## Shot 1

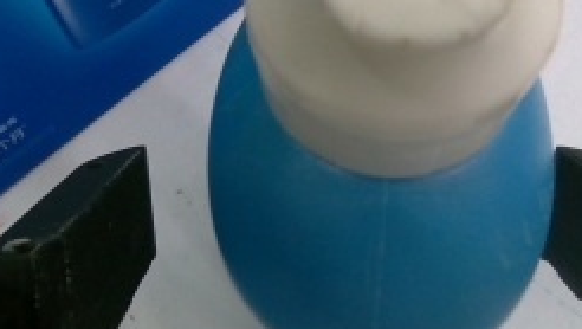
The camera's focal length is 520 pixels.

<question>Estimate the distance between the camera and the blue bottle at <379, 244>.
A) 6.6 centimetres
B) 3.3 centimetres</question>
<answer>A</answer>
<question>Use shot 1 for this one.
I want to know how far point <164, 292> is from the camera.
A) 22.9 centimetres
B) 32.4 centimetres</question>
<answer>A</answer>
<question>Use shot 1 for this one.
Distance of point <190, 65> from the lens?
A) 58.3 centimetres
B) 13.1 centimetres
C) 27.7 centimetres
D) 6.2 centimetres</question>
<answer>C</answer>
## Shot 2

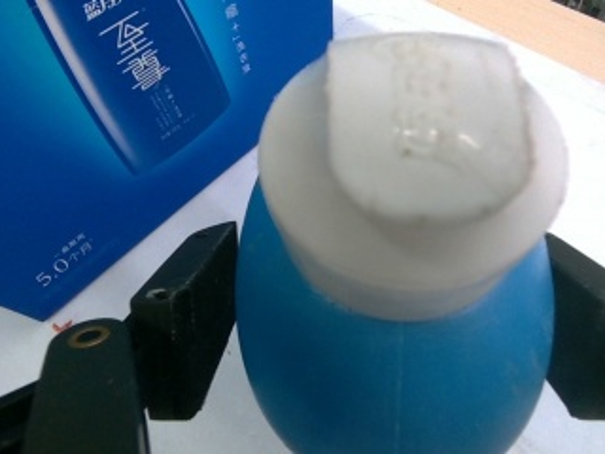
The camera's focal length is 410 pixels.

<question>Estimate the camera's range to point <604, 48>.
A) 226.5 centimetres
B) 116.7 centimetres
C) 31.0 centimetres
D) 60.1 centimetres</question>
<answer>C</answer>
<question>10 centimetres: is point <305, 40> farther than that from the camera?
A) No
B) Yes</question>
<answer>B</answer>
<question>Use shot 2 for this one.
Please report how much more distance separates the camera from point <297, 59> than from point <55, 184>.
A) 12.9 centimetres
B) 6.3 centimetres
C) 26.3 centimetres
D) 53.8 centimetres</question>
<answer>B</answer>
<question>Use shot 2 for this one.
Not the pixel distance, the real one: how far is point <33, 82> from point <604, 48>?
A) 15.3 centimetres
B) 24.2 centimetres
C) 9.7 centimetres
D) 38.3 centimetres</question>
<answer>D</answer>
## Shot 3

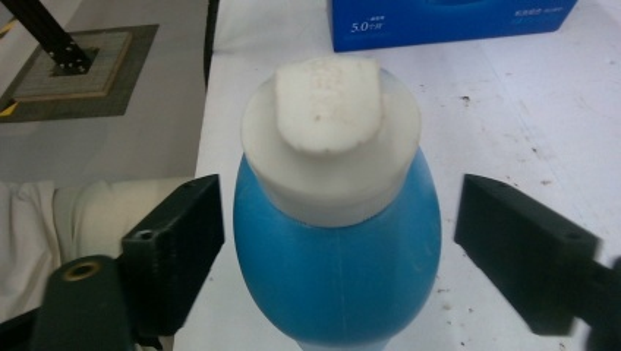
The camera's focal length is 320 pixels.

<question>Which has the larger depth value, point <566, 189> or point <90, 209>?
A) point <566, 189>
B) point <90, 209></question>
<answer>B</answer>
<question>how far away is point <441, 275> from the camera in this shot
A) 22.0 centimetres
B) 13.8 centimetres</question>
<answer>A</answer>
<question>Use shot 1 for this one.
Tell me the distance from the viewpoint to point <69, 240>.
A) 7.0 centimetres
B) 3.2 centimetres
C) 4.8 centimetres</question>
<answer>A</answer>
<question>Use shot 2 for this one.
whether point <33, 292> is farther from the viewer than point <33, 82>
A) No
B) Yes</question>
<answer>B</answer>
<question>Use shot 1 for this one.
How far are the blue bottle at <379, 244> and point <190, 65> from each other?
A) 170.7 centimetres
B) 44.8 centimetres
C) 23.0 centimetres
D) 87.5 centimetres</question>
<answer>C</answer>
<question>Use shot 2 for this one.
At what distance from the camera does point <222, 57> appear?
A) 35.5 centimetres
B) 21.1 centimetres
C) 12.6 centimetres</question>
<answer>B</answer>
